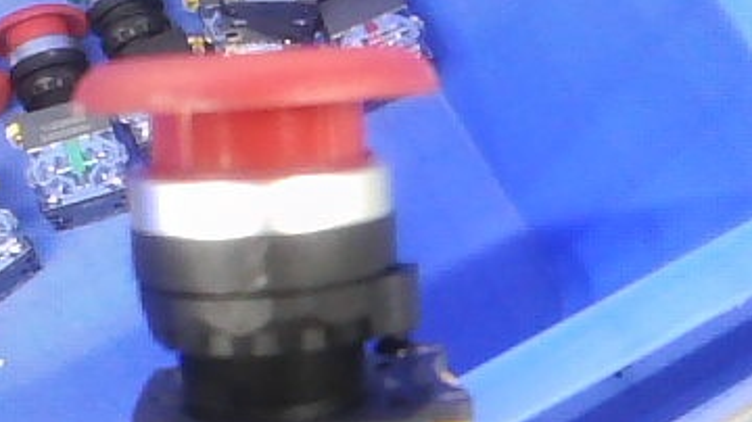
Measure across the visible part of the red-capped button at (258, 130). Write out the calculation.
Real span: about 1.1 cm
Opposite edges: (255, 57), (261, 176)
Span in pixels = sqrt((261 - 255)^2 + (176 - 57)^2) = 119 px
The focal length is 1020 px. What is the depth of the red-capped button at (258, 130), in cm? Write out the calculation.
Distance = focal length * real span / span in pixels = 1020 * 1.1 / 119 = 9.4 cm
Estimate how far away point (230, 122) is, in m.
0.098
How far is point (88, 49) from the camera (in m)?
0.396
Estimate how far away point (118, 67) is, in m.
0.096
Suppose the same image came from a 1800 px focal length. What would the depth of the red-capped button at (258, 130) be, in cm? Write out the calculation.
Distance = focal length * real span / span in pixels = 1800 * 1.1 / 119 = 16.6 cm
